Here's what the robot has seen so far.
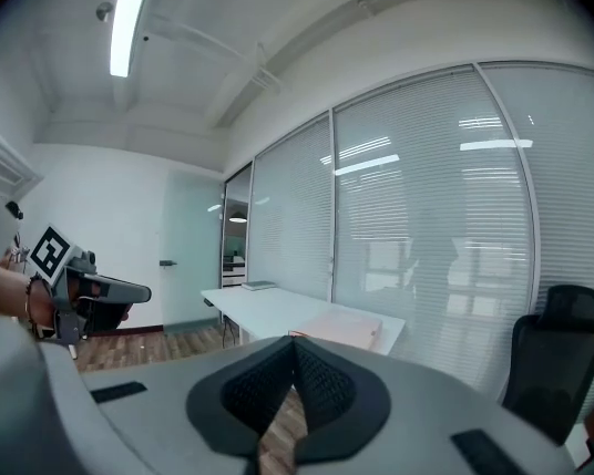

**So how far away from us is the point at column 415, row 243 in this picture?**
Around 766 mm.

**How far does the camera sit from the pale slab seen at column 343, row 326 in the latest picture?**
I'd estimate 532 mm.

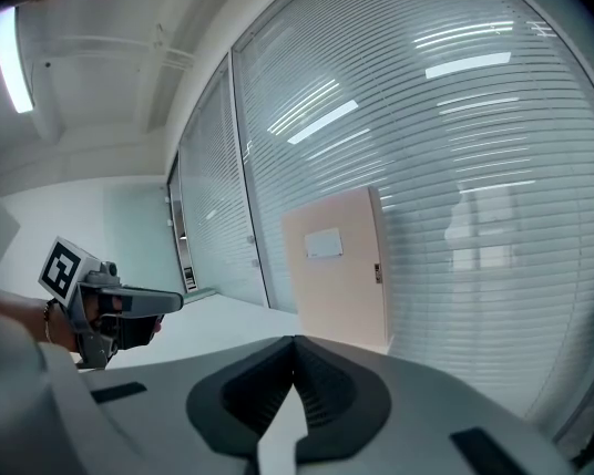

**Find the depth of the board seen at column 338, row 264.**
334 mm from the camera.

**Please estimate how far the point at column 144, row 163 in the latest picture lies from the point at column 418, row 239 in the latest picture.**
Best guess: 3190 mm.

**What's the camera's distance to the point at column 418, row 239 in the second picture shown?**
About 317 mm from the camera.

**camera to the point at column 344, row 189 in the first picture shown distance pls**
1090 mm.

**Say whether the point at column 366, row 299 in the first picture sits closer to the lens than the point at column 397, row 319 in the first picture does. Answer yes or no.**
no

